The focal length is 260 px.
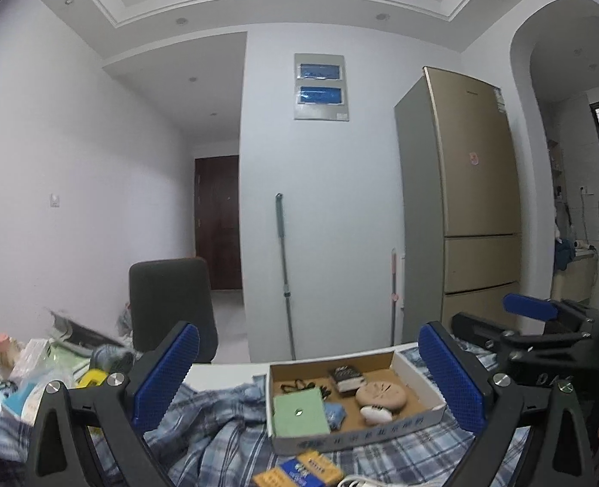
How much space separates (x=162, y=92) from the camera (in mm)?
2158

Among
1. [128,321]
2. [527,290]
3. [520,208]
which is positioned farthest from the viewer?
[128,321]

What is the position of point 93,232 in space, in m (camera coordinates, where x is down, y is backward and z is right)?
(-0.094, -1.622, -1.637)

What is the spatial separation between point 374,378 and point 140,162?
2.868 meters

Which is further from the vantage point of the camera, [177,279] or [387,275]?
[387,275]

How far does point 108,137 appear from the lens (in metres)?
1.709

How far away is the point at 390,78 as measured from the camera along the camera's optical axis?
144.1 centimetres

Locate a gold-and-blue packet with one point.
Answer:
(297, 478)

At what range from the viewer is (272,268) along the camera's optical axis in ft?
4.875

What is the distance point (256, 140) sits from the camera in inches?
56.88

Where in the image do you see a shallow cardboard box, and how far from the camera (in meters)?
(421,381), 0.347 meters

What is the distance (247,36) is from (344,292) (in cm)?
183.4

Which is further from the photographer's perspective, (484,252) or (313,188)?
(313,188)

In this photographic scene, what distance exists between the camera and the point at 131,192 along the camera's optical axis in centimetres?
220.0

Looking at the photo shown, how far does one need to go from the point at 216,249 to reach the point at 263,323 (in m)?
2.821

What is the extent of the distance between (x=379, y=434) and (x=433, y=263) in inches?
40.67

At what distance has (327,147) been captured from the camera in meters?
1.463

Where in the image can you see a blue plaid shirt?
[220, 433]

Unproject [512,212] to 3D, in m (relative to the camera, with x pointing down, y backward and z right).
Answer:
(-0.160, -0.997, 1.062)

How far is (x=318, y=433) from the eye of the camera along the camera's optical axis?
0.887 feet
